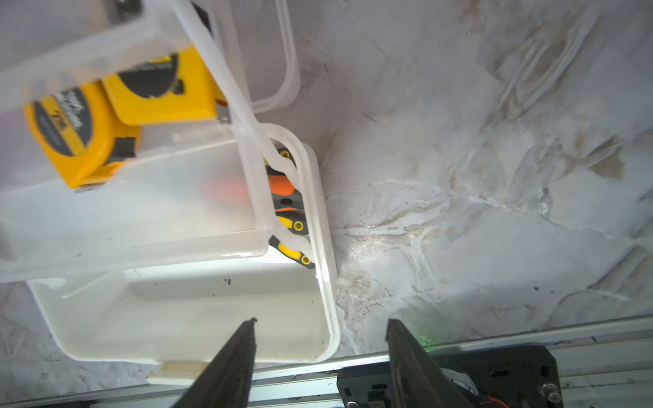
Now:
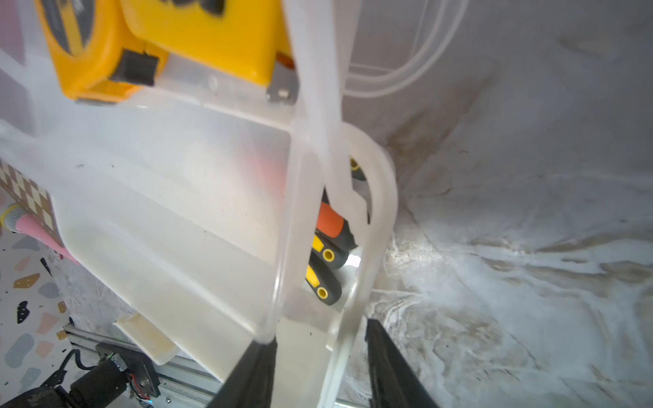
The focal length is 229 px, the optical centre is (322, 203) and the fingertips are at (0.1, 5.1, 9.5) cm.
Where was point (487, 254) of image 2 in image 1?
[353, 233]
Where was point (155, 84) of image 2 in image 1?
[136, 155]
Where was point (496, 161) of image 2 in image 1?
[348, 178]
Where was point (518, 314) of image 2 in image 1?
[375, 265]
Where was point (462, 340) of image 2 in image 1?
[350, 291]
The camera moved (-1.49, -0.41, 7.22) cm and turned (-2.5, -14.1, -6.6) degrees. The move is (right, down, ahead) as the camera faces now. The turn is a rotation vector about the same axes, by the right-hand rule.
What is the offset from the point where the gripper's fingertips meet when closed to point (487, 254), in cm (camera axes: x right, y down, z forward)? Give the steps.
In image 1: (353, 233)
Lens distortion: small
Without the rotation = (353, 233) rotated by (2.5, 14.1, 6.6) degrees = (410, 231)
Parallax in x = 410 - 487 = -77 px
Pixels from centre = 410 - 322 = 88 px
Depth = (focal length * move right - pixels from centre * move ahead) / parallax = (229 * (-1.49) - 88 * 7.22) / (-77) = (-341.21 - 635.36) / (-77) = -976.57 / (-77) = 12.7 cm
Right of the camera = (x - centre x) * depth / focal length = (487 - 322) * 12.7 / 229 = 9.2 cm
Down from the camera = (y - centre y) * depth / focal length = (254 - 203) * 12.7 / 229 = 2.8 cm
Offset = (right, down, depth) - fingertips = (9.2, 2.8, 12.7) - (0.1, 5.1, 9.5) = (9.1, -2.3, 3.2) cm
Between the fingers? no
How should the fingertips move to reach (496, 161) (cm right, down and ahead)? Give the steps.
In image 1: (348, 178)
Lens distortion: small
Without the rotation = (348, 178) rotated by (2.5, 14.1, 6.6) degrees = (412, 173)
Parallax in x = 412 - 496 = -84 px
Pixels from centre = 412 - 322 = 90 px
Depth = (focal length * move right - pixels from centre * move ahead) / parallax = (229 * (-1.49) - 90 * 7.22) / (-84) = (-341.21 - 649.8) / (-84) = -991.01 / (-84) = 11.8 cm
Right of the camera ~ 9.0 cm
Down from the camera ~ -2.0 cm
Offset = (right, down, depth) - fingertips = (9.0, -2.0, 11.8) - (0.1, 5.1, 9.5) = (8.9, -7.1, 2.3) cm
Between the fingers? no
